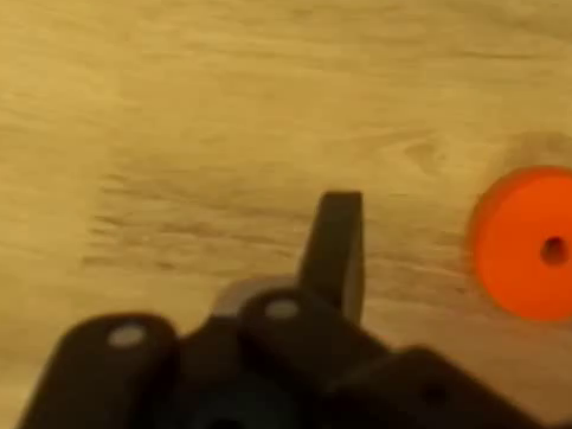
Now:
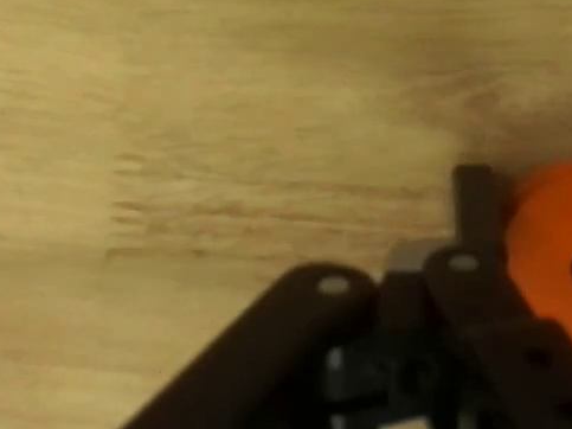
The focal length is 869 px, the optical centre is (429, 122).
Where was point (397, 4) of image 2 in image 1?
[355, 66]
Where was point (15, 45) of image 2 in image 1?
[27, 73]
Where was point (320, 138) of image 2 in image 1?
[280, 172]
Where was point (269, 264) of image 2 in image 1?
[225, 279]
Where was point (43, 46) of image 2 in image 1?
[51, 76]
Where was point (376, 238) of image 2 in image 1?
hidden
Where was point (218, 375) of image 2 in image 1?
on the gripper
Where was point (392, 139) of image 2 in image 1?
[341, 177]
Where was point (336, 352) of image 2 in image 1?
on the gripper
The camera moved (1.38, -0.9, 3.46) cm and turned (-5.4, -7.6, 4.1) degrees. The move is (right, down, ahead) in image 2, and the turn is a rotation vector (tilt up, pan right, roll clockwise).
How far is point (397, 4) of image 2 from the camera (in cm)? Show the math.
In image 1: (355, 66)
Lens distortion: small
With the camera's turn undone = (355, 66) rotated by (5.4, 7.6, -4.1) degrees = (463, -15)
Shift in x = 463 − 397 = 66 px
Pixels from centre = 463 − 429 = 34 px
Depth = (focal length × move right − pixels from centre × move ahead) / shift = (869 × 1.38 − 34 × 3.46) / 66 = (1199.22 − 117.64) / 66 = 1081.58 / 66 = 16.4 cm
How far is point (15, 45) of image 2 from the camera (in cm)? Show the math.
In image 1: (27, 73)
Lens distortion: small
With the camera's turn undone = (27, 73) rotated by (5.4, 7.6, -4.1) degrees = (152, 18)
Shift in x = 152 − 15 = 137 px
Pixels from centre = 152 − 429 = -277 px
Depth = (focal length × move right − pixels from centre × move ahead) / shift = (869 × 1.38 − (-277) × 3.46) / 137 = (1199.22 − (-958.42)) / 137 = 2157.64 / 137 = 15.7 cm
